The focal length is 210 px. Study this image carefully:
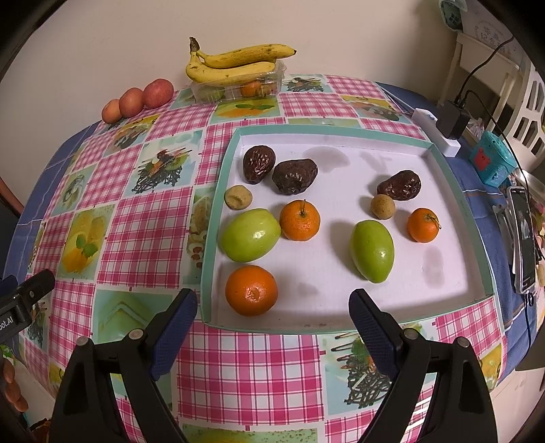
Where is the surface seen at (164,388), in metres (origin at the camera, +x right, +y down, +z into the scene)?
(-0.096, 0.139, 0.130)

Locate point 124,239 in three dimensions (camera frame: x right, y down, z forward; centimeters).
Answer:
(-17.7, 0.7, 20.8)

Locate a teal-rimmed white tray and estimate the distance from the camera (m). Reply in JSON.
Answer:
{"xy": [327, 129], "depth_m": 0.238}

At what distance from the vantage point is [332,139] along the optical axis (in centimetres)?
24.7

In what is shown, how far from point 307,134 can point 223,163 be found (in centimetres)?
11.6

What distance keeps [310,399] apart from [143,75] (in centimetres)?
71.0

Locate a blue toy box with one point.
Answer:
(492, 163)

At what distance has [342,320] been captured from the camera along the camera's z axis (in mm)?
156

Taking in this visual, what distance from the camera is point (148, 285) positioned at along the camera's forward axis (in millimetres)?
180

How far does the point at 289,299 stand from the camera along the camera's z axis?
0.552 ft

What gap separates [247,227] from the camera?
0.161m

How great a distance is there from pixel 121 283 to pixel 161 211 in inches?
3.81

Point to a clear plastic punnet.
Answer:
(238, 89)

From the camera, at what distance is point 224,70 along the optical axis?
11.28 inches

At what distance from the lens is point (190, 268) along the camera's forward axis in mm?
188

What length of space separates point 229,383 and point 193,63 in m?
0.480

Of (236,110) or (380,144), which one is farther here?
(236,110)

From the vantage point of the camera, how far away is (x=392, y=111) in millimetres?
311

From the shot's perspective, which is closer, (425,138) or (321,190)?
(321,190)

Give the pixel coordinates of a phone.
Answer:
(523, 238)
